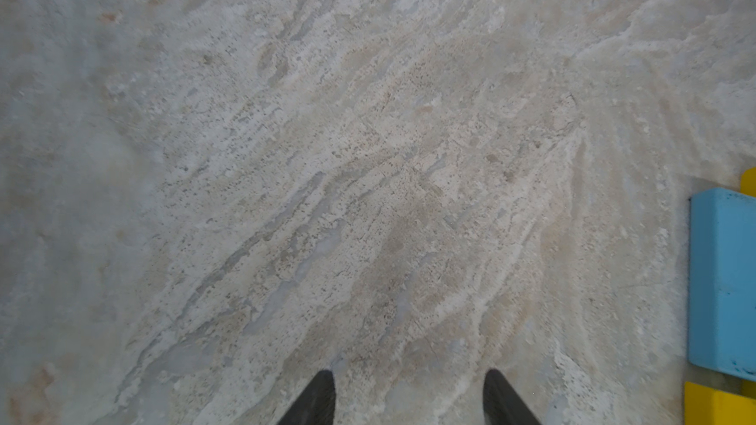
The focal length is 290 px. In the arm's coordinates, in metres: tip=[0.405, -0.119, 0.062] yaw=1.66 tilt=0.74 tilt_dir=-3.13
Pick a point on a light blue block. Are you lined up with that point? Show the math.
Light blue block: at (731, 316)
Going straight down, the gripper lands at: (404, 355)
Error right in the image ≈ 0.158 m
Error up in the image ≈ 0.016 m
Image right, in the arm's axes = (cos(yaw), sin(yaw)) = (cos(1.66), sin(1.66)) = (-0.089, 0.996)
Image up, in the arm's axes = (-sin(yaw), cos(yaw)) = (-0.996, -0.089)
Move = error right × image right + error up × image up = 0.158 × (-0.089, 0.996) + 0.016 × (-0.996, -0.089) = (-0.030, 0.156) m
Target = tip + move = (0.405, -0.119) + (-0.030, 0.156) = (0.375, 0.037) m
Length of the move = √((-0.030)² + 0.156²) = 0.159 m
Lined up (within 0.02 m)? 0.159 ≥ 0.02, so no
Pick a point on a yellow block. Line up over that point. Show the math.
Yellow block: at (731, 423)
Going straight down, the gripper lands at: (404, 355)
Error right in the image ≈ 0.146 m
Error up in the image ≈ -0.027 m
Image right, in the arm's axes = (cos(yaw), sin(yaw)) = (cos(1.66), sin(1.66)) = (-0.089, 0.996)
Image up, in the arm's axes = (-sin(yaw), cos(yaw)) = (-0.996, -0.089)
Move = error right × image right + error up × image up = 0.146 × (-0.089, 0.996) + (-0.027) × (-0.996, -0.089) = (0.014, 0.148) m
Target = tip + move = (0.405, -0.119) + (0.014, 0.148) = (0.419, 0.029) m
Length of the move = √(0.014² + 0.148²) = 0.149 m
Already lined up (within 0.02 m)? 0.149 ≥ 0.02, so no
